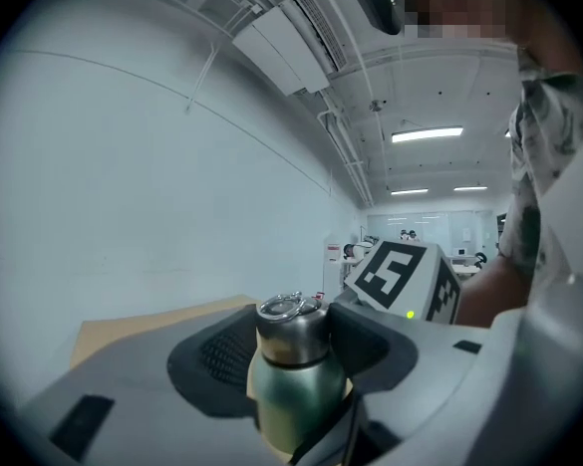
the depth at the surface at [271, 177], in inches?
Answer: 60 inches.
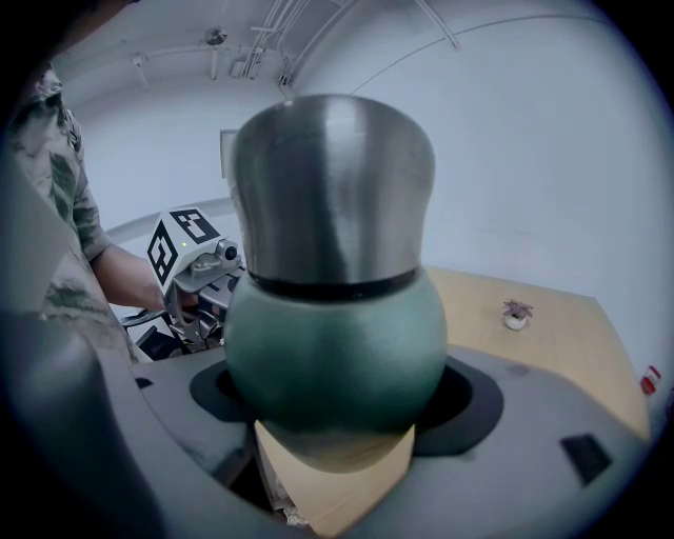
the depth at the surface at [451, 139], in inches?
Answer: 24 inches.
